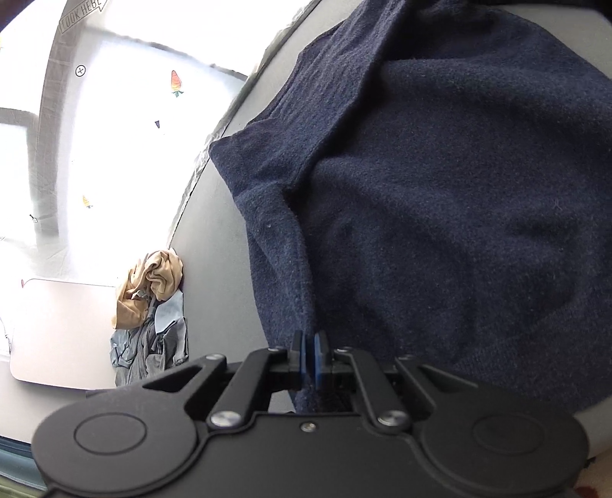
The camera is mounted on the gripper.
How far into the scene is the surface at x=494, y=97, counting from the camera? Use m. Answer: 0.126 metres
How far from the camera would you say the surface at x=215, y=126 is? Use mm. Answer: 625 millimetres
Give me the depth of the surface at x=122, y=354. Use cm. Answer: 70.8 centimetres
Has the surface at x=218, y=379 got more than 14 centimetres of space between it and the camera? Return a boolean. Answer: false
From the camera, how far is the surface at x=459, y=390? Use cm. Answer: 7.0 centimetres
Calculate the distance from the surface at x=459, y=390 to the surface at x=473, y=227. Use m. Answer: 0.110 metres
